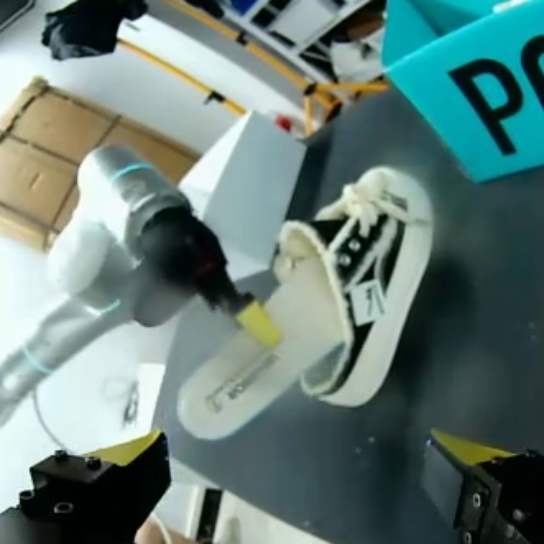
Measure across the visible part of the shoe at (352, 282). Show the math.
Real span: about 13.6 cm
Opposite edges: (277, 256), (410, 303)
Span in pixels = sqrt((410 - 277)^2 + (303 - 256)^2) = 141 px
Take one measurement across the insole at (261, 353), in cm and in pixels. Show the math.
Real span: about 6.4 cm
Opposite edges: (240, 332), (293, 384)
Span in pixels = sqrt((293 - 240)^2 + (384 - 332)^2) = 74 px
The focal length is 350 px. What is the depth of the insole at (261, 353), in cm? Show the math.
Distance from the camera = focal length * real span / span in pixels = 350 * 6.4 / 74 = 30.3 cm
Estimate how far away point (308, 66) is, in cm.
202.1
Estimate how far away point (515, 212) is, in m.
0.260
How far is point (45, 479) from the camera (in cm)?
6.1
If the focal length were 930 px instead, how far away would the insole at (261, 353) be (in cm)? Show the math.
Distance from the camera = focal length * real span / span in pixels = 930 * 6.4 / 74 = 80.4 cm
